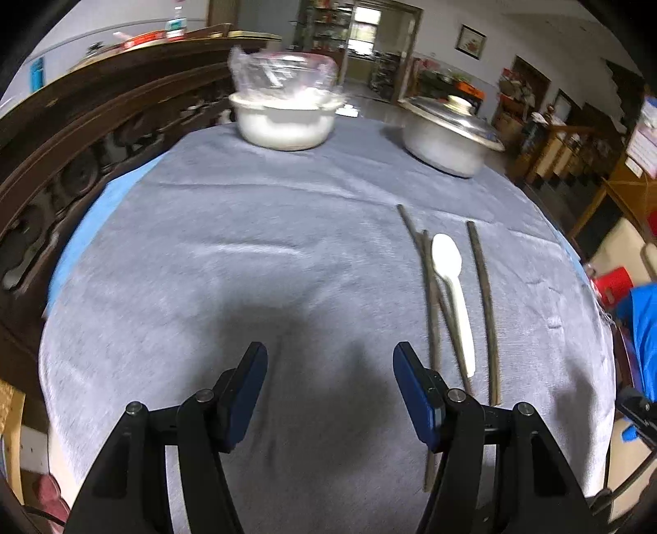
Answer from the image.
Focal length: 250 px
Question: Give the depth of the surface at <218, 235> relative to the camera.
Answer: approx. 224 millimetres

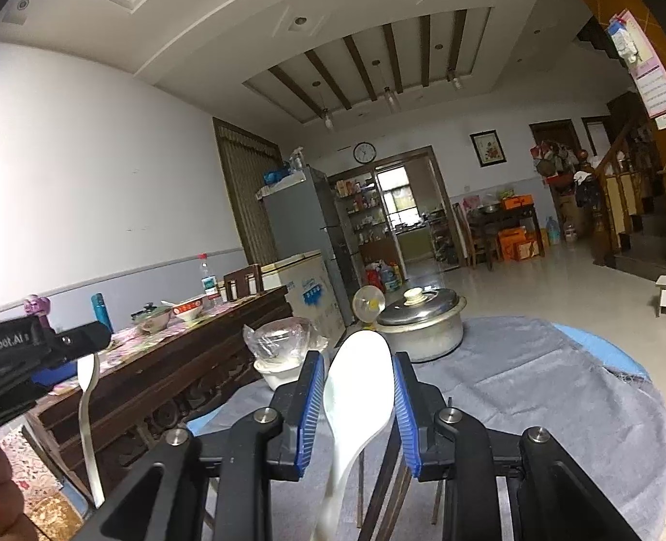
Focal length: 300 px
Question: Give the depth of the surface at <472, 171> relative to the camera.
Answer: approx. 4251 millimetres

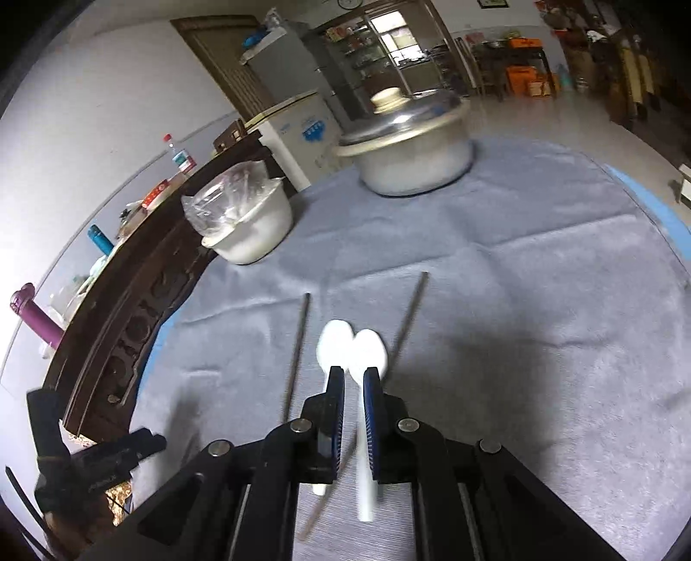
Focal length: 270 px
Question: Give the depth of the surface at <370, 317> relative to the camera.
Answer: approx. 240 millimetres

